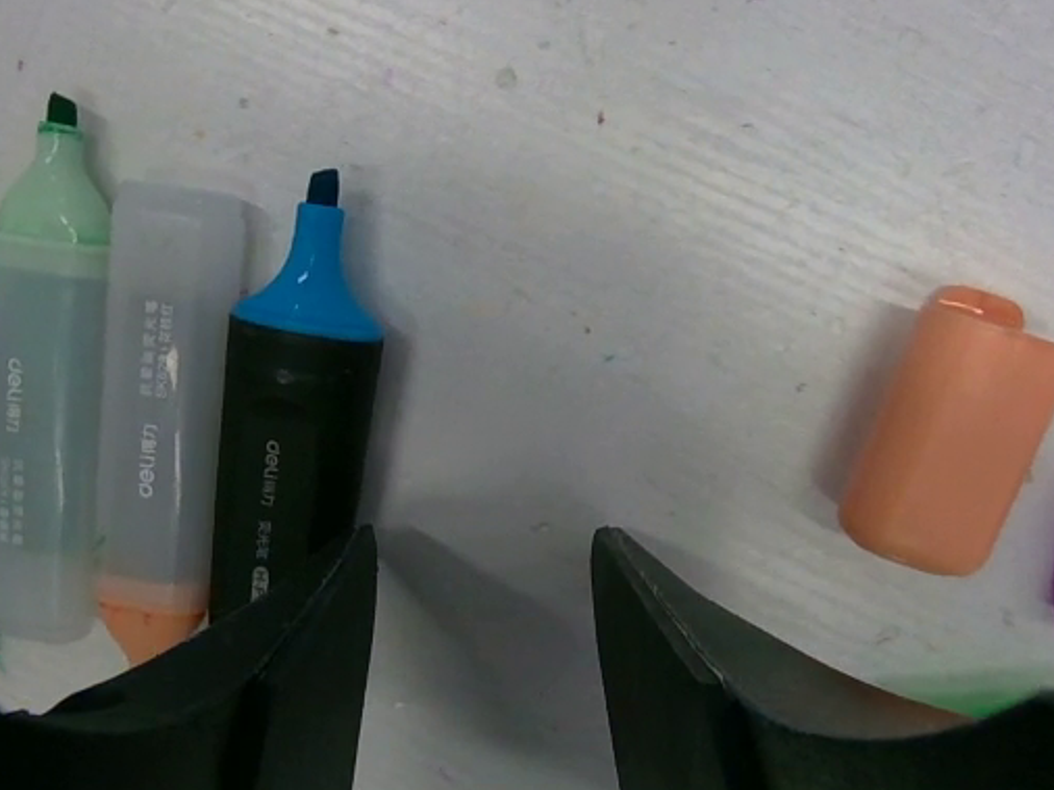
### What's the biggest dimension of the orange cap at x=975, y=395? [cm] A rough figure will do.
5 centimetres

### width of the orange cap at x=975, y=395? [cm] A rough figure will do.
2 centimetres

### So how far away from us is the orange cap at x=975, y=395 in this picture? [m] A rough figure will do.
0.12 metres

